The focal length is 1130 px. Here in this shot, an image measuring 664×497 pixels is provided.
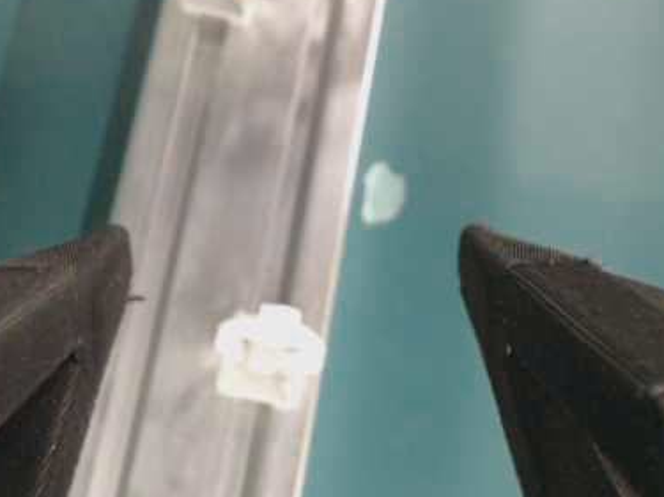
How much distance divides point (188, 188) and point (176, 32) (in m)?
0.045

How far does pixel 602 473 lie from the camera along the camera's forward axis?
0.120 m

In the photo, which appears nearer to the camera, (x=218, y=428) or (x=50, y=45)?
(x=218, y=428)

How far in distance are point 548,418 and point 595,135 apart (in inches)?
8.66

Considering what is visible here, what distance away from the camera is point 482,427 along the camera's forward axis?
30.9 cm

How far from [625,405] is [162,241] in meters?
0.209

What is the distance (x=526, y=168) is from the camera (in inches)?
13.09

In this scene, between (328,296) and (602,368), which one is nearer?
(602,368)

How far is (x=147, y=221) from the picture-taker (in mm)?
290

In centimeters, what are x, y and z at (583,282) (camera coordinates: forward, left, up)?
(12.0, -2.7, -0.4)

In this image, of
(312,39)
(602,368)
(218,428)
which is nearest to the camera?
(602,368)

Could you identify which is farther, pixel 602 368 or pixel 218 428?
pixel 218 428

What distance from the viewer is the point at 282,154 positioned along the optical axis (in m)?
0.301

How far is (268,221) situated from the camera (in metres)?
0.295

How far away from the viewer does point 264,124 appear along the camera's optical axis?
0.303 metres

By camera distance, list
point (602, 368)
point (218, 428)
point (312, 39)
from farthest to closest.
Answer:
1. point (312, 39)
2. point (218, 428)
3. point (602, 368)

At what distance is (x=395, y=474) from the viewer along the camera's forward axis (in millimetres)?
302

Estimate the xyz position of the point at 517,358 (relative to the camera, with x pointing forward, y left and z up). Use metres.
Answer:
(0.134, -0.022, -0.013)

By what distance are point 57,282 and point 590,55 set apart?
25.6 cm

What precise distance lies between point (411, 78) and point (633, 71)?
0.070 m

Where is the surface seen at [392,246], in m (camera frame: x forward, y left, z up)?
(0.321, -0.017, 0.001)

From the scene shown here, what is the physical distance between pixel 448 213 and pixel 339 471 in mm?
80

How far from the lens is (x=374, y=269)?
0.318 meters
